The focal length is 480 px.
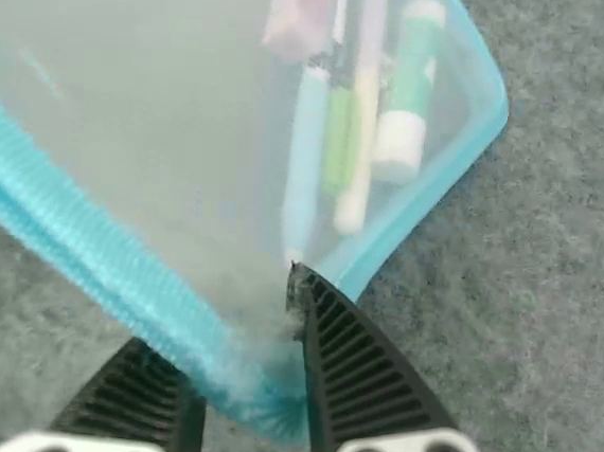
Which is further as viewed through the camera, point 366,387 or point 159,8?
point 159,8

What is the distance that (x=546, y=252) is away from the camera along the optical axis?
21.2cm

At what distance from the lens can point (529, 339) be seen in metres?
0.203

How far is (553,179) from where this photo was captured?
21.8 centimetres

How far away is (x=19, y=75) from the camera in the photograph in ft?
0.480

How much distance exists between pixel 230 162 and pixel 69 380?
0.297 ft

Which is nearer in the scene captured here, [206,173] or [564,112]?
[206,173]

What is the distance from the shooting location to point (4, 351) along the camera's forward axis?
0.156m

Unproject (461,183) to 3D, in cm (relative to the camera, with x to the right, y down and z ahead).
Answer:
(6.8, -1.8, 20.4)

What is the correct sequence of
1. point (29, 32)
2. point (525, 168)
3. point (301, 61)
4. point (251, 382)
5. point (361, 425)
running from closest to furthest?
1. point (361, 425)
2. point (251, 382)
3. point (29, 32)
4. point (301, 61)
5. point (525, 168)

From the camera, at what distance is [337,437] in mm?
77

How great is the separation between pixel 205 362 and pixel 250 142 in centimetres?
9.0

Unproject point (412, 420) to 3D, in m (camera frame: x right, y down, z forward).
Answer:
(0.018, 0.032, 0.079)

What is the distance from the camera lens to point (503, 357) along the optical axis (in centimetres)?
20.0

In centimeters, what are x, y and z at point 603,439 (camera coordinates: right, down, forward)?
(12.8, 9.1, 20.6)

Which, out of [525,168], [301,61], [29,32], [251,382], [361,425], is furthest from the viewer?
[525,168]

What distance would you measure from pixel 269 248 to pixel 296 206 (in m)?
0.017

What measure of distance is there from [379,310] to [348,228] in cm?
4.3

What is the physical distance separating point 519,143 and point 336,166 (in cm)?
9.9

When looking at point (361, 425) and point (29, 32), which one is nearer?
point (361, 425)

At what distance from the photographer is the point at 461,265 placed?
202mm

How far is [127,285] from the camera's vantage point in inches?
3.52

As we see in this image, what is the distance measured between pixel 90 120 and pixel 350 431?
0.124 metres
